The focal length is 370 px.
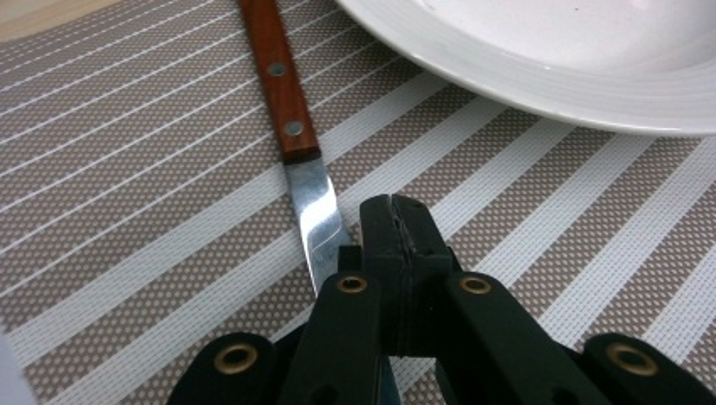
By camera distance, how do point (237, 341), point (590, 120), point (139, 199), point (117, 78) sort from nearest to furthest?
point (237, 341) < point (590, 120) < point (139, 199) < point (117, 78)

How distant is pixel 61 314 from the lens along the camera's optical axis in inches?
4.00

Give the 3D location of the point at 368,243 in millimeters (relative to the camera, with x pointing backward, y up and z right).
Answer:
(-79, -9, 2)

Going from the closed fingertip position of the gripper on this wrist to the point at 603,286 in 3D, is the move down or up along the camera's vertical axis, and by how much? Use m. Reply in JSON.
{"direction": "down", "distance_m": 0.018}

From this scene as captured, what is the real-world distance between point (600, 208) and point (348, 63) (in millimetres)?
106

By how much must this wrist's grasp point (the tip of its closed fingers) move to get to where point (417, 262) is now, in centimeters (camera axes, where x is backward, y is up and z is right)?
(3.9, -0.5, 0.3)

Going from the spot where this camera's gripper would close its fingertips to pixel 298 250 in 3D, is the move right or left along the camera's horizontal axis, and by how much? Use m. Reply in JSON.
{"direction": "left", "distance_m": 0.028}

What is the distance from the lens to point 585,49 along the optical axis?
0.149 metres

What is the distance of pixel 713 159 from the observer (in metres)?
0.135

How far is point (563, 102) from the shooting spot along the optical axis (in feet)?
0.320

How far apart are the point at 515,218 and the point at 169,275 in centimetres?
10.9

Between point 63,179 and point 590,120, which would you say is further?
point 63,179

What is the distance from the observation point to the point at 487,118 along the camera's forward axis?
13.8cm

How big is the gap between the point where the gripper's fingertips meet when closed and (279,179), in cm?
4.0

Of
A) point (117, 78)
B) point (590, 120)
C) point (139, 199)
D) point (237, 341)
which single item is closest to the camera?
point (237, 341)

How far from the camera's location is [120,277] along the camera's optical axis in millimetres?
107

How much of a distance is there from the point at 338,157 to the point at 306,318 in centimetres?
5.4

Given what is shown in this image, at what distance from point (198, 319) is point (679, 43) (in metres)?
0.196

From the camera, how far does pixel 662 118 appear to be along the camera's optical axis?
3.80 inches

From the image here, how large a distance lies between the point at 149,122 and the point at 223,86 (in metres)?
0.029

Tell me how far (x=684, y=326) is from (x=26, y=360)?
185mm

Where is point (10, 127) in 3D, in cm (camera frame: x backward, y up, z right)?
(-12.7, 2.6, -12.1)

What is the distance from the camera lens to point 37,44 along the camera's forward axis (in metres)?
0.158

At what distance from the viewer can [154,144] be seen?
0.126 meters

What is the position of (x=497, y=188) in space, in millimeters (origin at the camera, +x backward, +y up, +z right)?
(-125, 5, 48)

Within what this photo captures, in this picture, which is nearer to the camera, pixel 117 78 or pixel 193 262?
pixel 193 262
